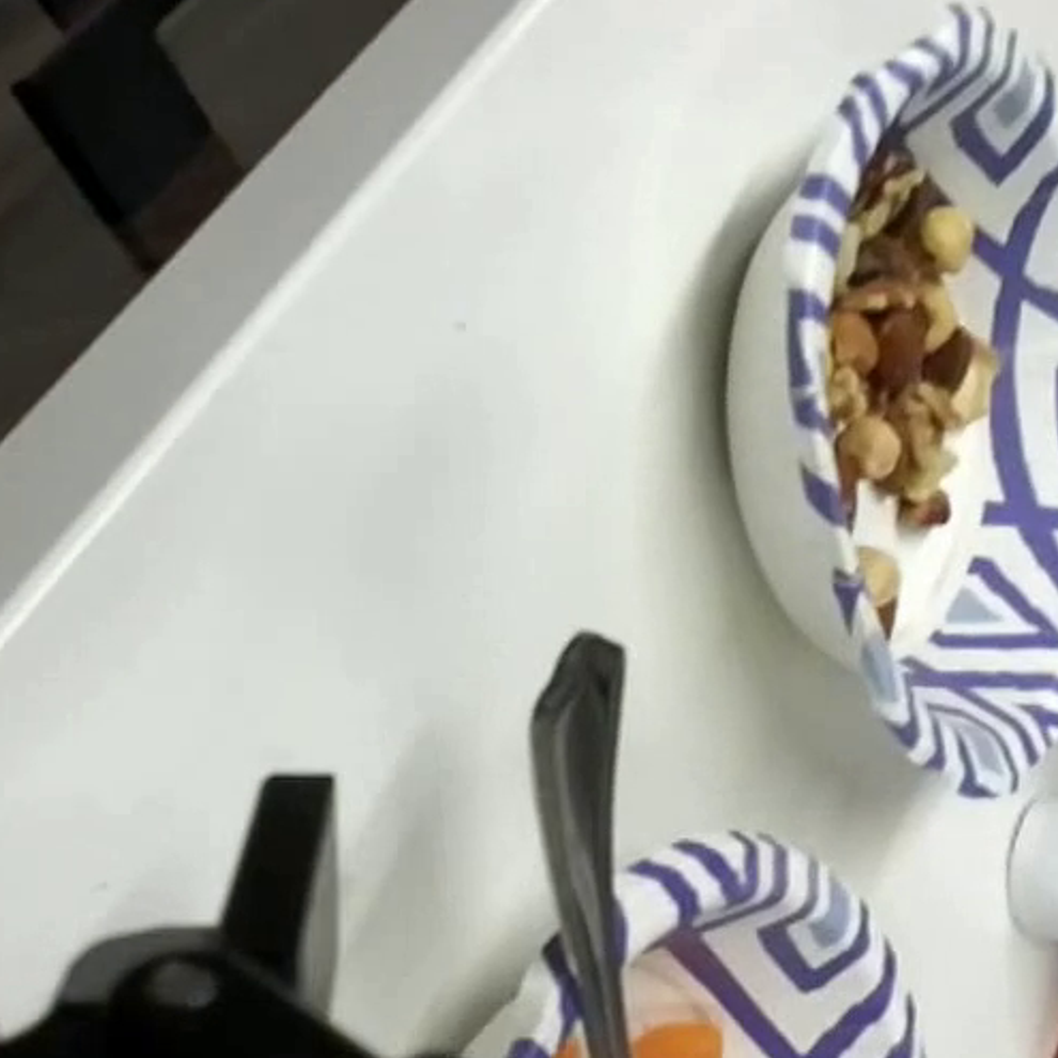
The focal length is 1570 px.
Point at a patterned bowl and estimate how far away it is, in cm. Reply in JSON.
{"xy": [986, 663], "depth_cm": 34.6}
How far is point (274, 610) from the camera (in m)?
0.22
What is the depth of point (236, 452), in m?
0.22
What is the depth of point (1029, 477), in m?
0.37
